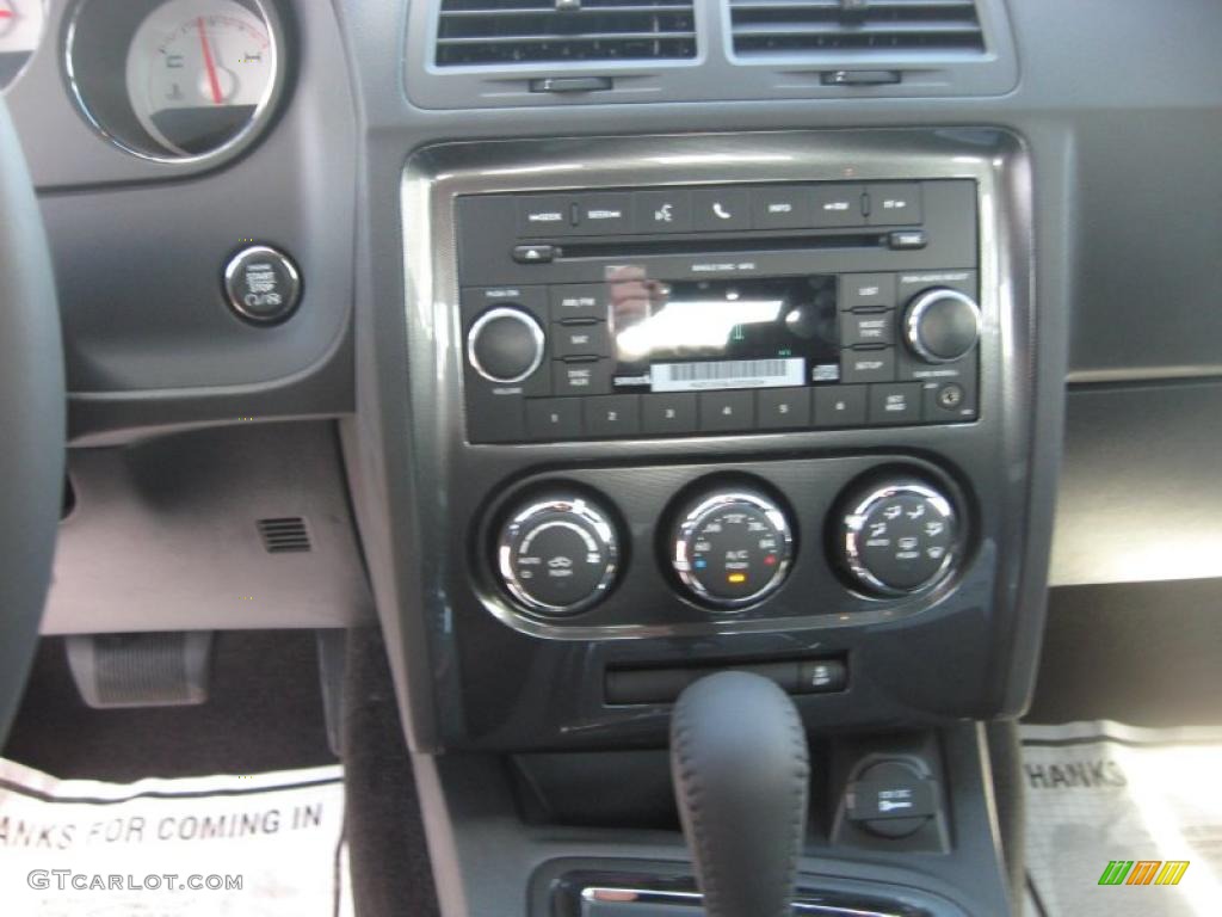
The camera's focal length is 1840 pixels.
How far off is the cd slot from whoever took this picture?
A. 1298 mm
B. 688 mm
B. 688 mm
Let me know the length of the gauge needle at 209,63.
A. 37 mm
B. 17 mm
A. 37 mm
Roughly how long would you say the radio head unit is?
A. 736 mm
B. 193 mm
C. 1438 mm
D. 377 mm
B. 193 mm
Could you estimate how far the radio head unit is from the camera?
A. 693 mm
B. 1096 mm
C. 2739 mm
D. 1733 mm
A. 693 mm
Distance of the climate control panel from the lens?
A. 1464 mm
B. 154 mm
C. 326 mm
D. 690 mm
D. 690 mm
